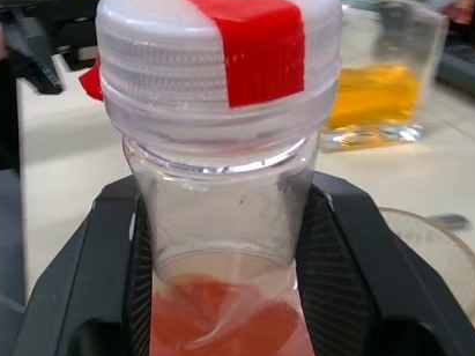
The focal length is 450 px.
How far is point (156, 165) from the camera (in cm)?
7.3
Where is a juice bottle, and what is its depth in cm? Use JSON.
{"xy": [220, 62], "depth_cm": 6.0}
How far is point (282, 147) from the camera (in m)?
0.069
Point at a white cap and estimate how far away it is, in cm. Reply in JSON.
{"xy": [161, 49], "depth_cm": 6.1}
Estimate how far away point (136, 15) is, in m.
0.063
